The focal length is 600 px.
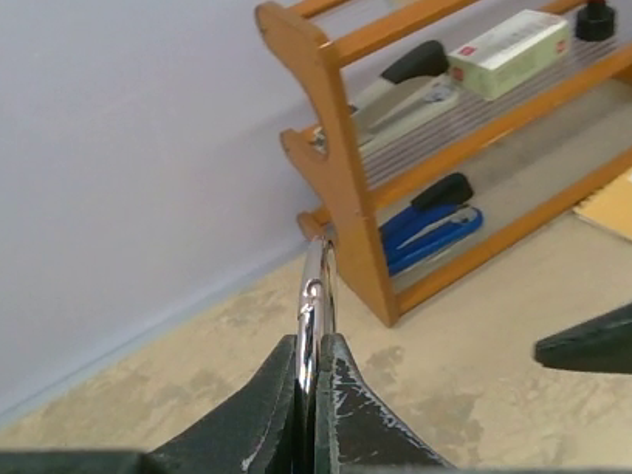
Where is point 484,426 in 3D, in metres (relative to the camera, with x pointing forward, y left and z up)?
(0.494, -0.141, -0.159)

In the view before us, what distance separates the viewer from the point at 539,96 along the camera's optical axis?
0.543m

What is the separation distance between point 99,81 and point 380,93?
0.812ft

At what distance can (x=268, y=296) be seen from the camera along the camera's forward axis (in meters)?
0.665

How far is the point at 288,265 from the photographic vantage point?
2.271 feet

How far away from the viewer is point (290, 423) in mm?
93

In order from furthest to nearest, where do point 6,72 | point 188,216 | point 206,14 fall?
1. point 188,216
2. point 206,14
3. point 6,72

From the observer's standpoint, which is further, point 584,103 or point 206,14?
point 584,103

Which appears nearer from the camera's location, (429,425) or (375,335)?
(429,425)

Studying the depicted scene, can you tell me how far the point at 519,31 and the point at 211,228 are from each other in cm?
37.6

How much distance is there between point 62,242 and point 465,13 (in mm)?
489

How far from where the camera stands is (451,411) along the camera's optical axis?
0.512 meters

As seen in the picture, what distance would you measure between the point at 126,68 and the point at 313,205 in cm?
26.5

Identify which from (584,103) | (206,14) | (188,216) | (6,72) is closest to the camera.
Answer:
(6,72)

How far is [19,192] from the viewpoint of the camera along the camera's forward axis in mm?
557

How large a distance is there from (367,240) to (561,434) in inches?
8.74

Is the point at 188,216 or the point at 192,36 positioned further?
the point at 188,216

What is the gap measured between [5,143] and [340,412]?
0.525m

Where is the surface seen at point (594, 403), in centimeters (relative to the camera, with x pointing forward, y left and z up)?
(48.4, -23.1, -13.8)

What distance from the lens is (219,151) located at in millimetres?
629

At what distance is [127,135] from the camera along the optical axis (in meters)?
0.577

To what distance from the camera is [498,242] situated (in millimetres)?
614

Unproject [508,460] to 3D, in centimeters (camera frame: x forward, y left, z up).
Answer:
(46.8, -15.4, -17.8)
